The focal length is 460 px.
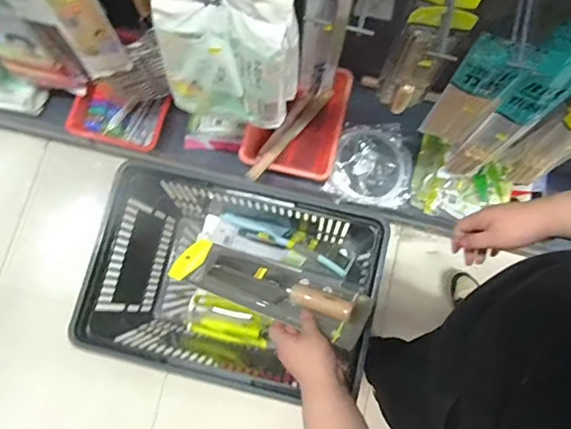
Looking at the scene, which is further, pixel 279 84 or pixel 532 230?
pixel 279 84

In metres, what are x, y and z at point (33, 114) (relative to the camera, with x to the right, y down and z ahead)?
(-0.736, -0.292, 1.346)

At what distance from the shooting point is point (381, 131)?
1324 millimetres

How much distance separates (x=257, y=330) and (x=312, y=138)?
25.95 inches

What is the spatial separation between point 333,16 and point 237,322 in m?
0.584

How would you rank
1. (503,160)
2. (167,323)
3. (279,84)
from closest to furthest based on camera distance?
1. (279,84)
2. (167,323)
3. (503,160)

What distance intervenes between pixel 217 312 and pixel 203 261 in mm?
197

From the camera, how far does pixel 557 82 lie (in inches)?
28.06

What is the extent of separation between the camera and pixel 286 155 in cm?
133.1

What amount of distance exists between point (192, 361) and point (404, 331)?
0.878m

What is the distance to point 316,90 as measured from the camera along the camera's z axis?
3.321 feet

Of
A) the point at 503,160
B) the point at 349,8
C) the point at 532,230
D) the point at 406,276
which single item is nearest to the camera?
the point at 532,230

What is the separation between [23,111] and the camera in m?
1.326

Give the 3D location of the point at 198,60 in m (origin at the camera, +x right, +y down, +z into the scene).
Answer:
(-0.151, -0.267, 0.799)

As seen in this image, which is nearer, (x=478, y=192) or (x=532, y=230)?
(x=532, y=230)

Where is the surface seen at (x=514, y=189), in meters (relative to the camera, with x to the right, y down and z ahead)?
(0.623, -0.067, 1.252)

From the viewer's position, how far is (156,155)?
133.1 centimetres

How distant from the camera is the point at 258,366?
0.843 metres

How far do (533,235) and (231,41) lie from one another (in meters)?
0.534

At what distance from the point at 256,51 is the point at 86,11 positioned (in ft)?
1.125

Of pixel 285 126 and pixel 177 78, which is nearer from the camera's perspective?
pixel 177 78

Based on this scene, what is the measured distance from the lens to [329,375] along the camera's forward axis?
56.4 centimetres

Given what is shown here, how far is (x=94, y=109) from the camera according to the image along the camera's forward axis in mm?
1288
